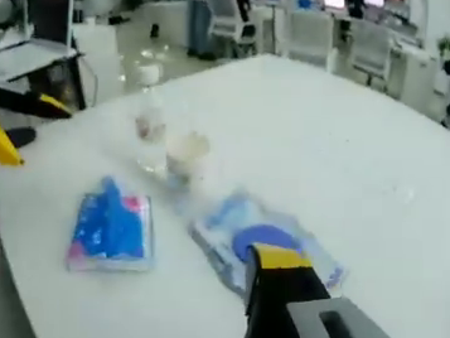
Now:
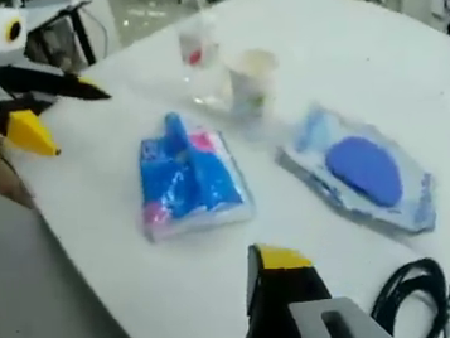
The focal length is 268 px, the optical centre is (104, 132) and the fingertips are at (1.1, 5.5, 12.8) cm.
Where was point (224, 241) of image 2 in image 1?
[122, 283]
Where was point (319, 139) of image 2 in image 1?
[232, 221]
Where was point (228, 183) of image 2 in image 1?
[139, 240]
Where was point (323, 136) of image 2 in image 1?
[237, 219]
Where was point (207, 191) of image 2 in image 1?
[120, 242]
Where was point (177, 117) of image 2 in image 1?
[112, 182]
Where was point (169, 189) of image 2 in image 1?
[95, 234]
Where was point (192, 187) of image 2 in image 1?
[106, 237]
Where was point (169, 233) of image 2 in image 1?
[82, 268]
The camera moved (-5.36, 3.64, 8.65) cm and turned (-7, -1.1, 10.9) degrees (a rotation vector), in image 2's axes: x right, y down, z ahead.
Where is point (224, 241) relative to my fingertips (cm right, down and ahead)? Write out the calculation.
Match in image 1: (122, 283)
Lens distortion: too large to triangulate
Depth ≈ 21.0 cm
Right of the camera ≈ 10.8 cm
Down from the camera ≈ 9.8 cm
Offset = (right, down, depth) − fingertips = (10.8, 9.8, 21.0) − (1.1, 5.5, 12.8) = (9.7, 4.3, 8.2) cm
If I closed now, would that point be between the fingertips? no
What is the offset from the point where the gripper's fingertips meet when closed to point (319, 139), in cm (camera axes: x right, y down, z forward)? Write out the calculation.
Match in image 1: (232, 221)
Lens distortion: too large to triangulate
Depth ≈ 23.4 cm
Right of the camera ≈ 24.6 cm
Down from the camera ≈ 0.8 cm
Offset = (right, down, depth) − fingertips = (24.6, 0.8, 23.4) − (1.1, 5.5, 12.8) = (23.5, -4.7, 10.6) cm
If I closed now, would that point be between the fingertips? no
